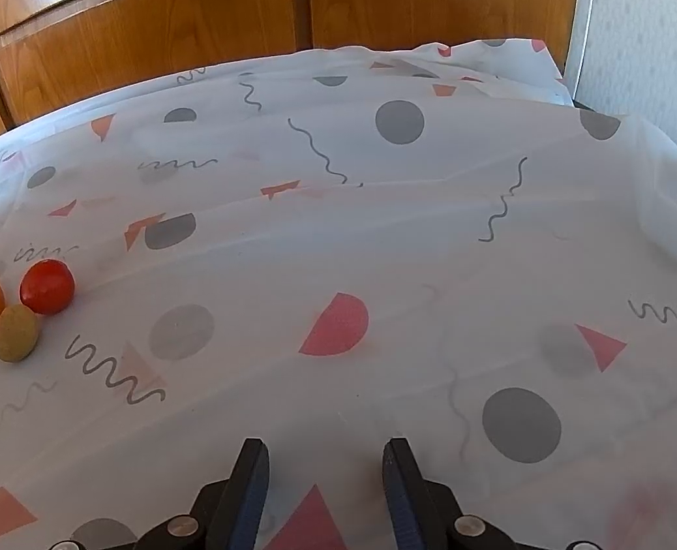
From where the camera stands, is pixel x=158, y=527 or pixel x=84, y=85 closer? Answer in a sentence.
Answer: That would be pixel x=158, y=527.
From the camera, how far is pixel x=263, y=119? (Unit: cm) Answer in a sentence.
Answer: That's 26.7 centimetres.
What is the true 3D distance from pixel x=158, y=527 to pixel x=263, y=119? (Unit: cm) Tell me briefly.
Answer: Straight line: 26.0 centimetres.
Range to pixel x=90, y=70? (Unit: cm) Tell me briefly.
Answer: Maybe 36.4 centimetres.
